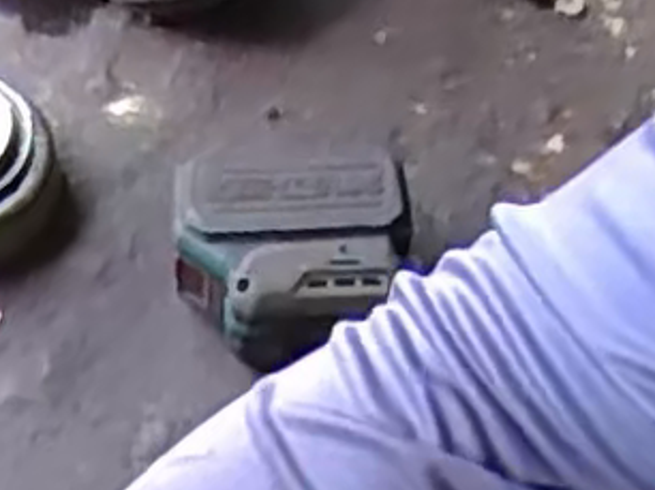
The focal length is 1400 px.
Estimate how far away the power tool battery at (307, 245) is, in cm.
68.6
